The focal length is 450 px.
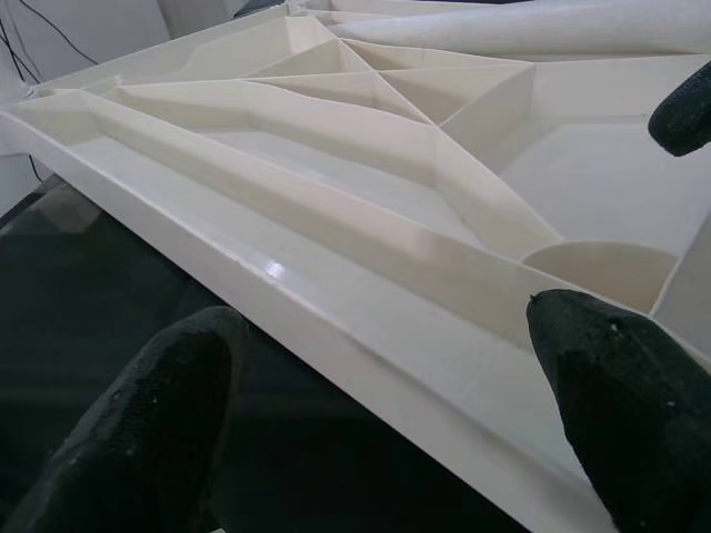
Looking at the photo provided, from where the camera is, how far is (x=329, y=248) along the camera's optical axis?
20.4 centimetres

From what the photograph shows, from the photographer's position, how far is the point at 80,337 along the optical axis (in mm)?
210

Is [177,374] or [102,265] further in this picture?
[102,265]

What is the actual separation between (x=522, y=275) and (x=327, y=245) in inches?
3.83

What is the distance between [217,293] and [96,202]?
0.14 m

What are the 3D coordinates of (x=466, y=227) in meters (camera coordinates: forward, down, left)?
(0.208, -0.018, -0.049)

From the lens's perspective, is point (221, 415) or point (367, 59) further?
point (367, 59)

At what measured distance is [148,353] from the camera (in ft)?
0.25

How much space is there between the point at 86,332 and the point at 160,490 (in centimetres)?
18.0

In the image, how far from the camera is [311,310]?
138mm

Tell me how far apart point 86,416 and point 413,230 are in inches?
4.69

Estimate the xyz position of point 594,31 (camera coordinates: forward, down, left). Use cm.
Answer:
(28.7, -14.9, -15.0)

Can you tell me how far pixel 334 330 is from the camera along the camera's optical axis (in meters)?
0.13

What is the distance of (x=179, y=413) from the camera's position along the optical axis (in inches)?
2.69

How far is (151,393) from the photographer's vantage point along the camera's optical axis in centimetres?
6.7

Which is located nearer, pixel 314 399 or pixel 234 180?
pixel 314 399

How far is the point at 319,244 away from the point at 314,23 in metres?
0.34

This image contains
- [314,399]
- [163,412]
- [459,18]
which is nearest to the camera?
[163,412]

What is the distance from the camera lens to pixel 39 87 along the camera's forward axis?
14.22 inches

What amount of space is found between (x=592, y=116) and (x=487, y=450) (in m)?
0.25

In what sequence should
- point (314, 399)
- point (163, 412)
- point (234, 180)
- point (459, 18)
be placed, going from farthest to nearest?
1. point (459, 18)
2. point (234, 180)
3. point (314, 399)
4. point (163, 412)

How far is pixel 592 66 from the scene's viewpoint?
10.52 inches

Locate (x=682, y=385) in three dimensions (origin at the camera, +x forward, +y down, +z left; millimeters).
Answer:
(61, 16, -44)
